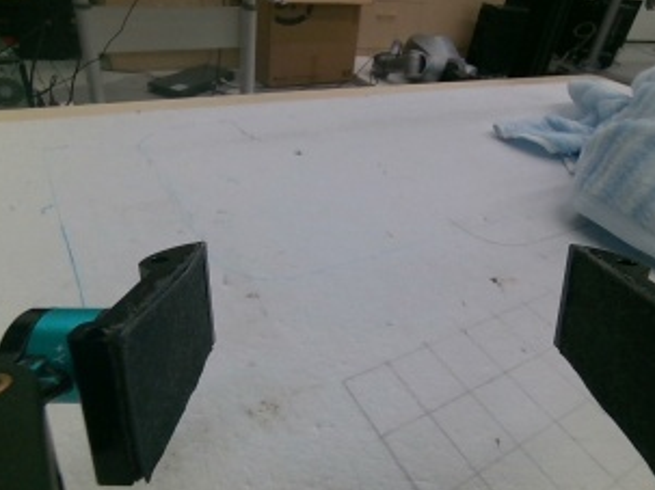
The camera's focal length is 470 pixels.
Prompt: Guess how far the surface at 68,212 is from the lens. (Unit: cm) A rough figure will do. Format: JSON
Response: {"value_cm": 23}

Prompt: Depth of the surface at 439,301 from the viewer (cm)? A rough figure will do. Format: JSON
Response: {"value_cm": 21}

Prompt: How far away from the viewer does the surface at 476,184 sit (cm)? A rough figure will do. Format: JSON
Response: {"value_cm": 31}

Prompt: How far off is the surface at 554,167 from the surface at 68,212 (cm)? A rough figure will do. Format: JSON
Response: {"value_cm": 32}

